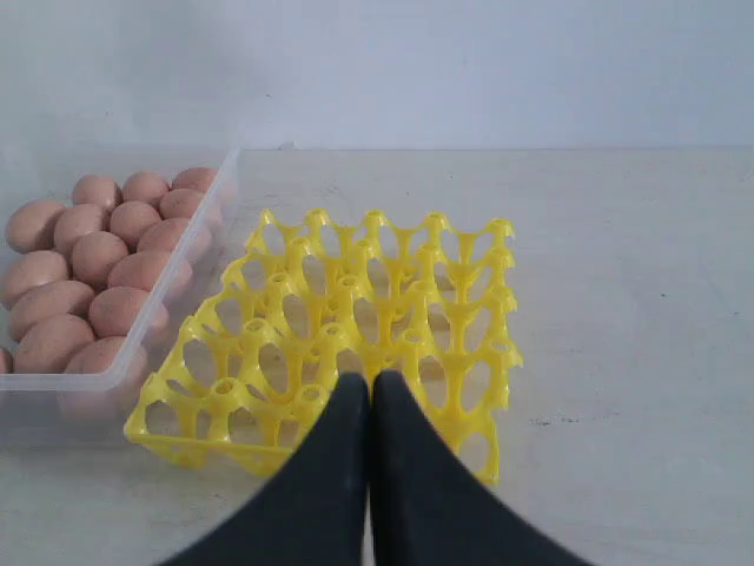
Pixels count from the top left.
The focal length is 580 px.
(1) Quick one: lateral offset from the jaws to the brown eggs, in meters? Count left as positive.
Solution: 0.199
(2) Say whether the arm needs to shift left or right to align with the yellow tray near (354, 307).
Solution: left
(3) In gripper-forward terms, how far away is the brown eggs from the tips, in meters?
Solution: 0.306
(4) From this vantage point, how far off is the yellow tray, in meters?
Solution: 0.438
